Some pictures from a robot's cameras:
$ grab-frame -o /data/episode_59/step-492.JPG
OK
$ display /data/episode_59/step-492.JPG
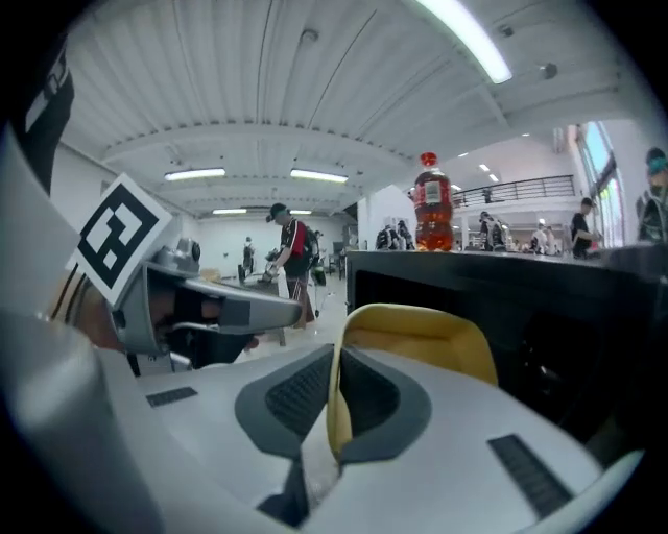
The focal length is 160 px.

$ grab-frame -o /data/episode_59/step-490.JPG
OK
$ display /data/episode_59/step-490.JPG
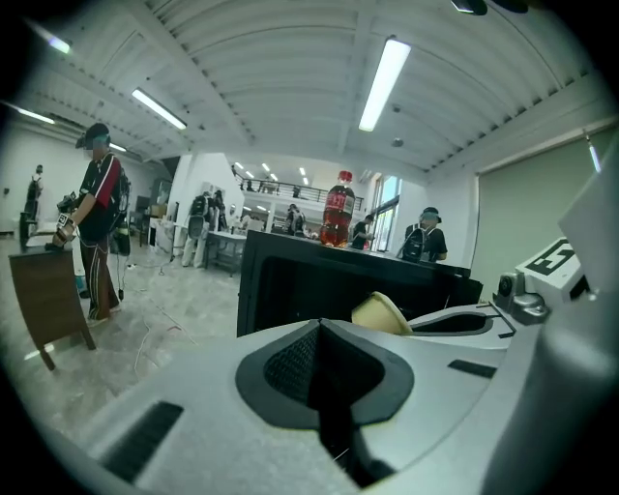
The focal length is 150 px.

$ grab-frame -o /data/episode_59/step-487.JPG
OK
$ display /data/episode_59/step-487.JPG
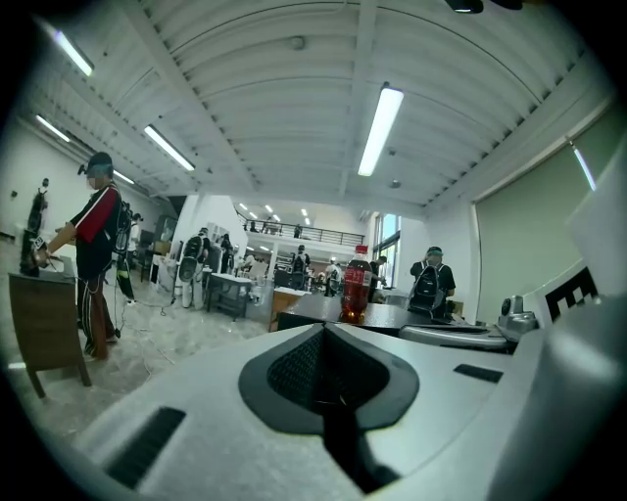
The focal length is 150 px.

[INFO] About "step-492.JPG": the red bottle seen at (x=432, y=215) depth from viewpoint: 0.7 feet
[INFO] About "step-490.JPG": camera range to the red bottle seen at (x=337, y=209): 0.9 feet
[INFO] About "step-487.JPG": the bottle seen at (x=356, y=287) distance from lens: 1.0 feet
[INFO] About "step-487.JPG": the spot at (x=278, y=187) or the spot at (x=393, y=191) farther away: the spot at (x=278, y=187)
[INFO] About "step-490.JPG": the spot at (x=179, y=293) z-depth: 5.0 feet
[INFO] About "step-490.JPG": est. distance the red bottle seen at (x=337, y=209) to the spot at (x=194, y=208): 11.4 feet
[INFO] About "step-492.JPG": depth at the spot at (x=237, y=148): 6.6 feet
